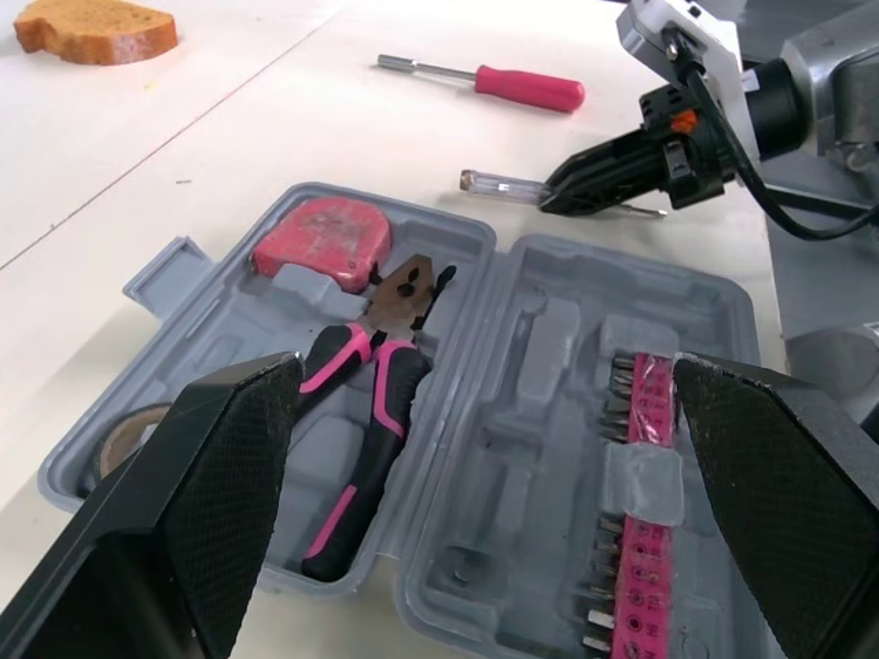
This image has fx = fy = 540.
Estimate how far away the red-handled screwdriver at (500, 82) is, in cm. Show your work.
Actual span ≈ 17.3 cm
Edges: (378, 58), (583, 99)
Span in the image = sqrt((583 - 378)^2 + (99 - 58)^2) = 209 px
Distance from the camera = focal length * actual span / span in the image = 540 * 17.3 / 209 = 44.7 cm
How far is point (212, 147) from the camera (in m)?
0.356
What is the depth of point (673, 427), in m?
0.214
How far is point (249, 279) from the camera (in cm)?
26.1
